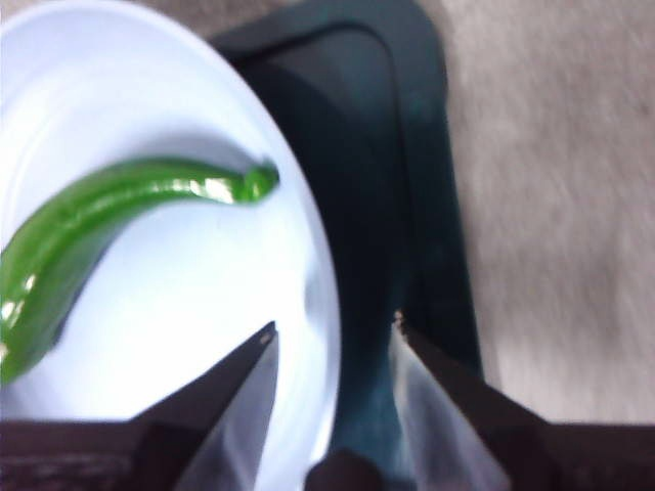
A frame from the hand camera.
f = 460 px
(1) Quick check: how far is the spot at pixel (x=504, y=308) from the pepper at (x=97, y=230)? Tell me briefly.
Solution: About 13.6cm apart.
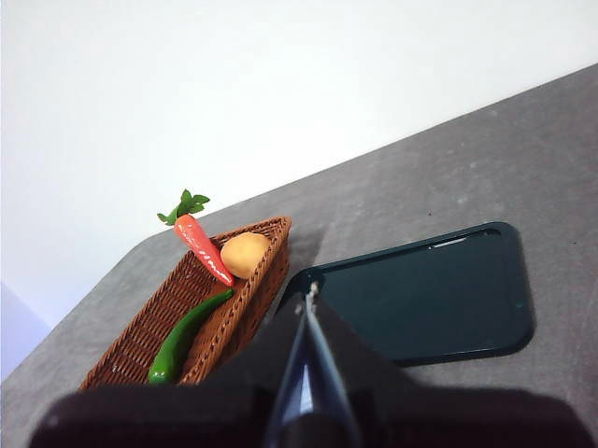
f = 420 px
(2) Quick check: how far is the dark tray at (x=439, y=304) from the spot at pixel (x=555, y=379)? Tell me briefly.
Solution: About 11.5cm apart.
